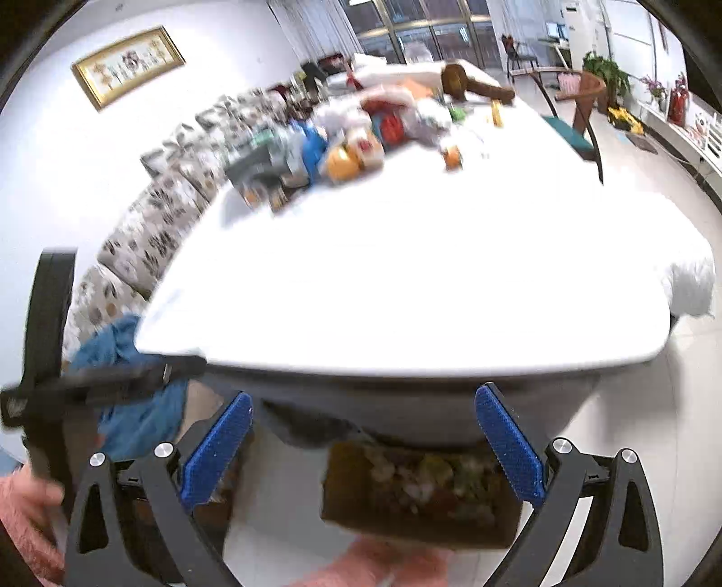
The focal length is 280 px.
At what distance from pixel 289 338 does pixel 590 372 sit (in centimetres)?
26.3

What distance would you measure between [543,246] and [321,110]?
0.39 m

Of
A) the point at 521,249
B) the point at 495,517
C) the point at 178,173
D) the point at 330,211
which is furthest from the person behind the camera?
the point at 178,173

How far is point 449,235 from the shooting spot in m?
0.26

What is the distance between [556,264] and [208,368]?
0.40 m

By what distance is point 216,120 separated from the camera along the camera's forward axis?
158.8 centimetres

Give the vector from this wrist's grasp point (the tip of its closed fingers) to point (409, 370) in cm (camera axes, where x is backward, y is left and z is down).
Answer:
(-7.3, -3.3, 0.5)

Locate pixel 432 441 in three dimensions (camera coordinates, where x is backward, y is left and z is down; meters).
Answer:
(-0.472, -0.129, 0.240)

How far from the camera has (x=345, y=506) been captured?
537mm

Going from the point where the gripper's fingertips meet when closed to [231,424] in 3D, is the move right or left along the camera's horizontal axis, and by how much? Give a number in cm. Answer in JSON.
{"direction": "left", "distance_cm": 5.1}

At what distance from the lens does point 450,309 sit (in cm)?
21.7

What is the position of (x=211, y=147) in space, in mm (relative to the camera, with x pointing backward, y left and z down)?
(-1501, 1088, -1188)

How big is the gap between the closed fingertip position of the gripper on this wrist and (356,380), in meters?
0.11

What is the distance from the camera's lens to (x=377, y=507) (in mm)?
640

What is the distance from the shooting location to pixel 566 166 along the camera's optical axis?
25.9 centimetres

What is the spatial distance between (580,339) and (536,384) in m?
0.05

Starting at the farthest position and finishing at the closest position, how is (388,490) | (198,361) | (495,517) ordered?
(388,490), (495,517), (198,361)

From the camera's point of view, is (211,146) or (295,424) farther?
(211,146)

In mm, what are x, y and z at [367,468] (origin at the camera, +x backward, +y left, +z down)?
(-688, -9, 429)

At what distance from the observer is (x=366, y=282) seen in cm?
26.2

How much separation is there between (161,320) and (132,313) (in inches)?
42.92

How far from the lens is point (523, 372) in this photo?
172 mm

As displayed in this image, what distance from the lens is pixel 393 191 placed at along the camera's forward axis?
13.13 inches

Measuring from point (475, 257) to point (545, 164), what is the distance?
0.21m

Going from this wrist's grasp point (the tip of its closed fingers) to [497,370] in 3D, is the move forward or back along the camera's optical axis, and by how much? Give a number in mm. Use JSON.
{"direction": "forward", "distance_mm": 49}

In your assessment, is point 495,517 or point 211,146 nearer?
point 495,517

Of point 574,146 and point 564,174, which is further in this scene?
point 574,146
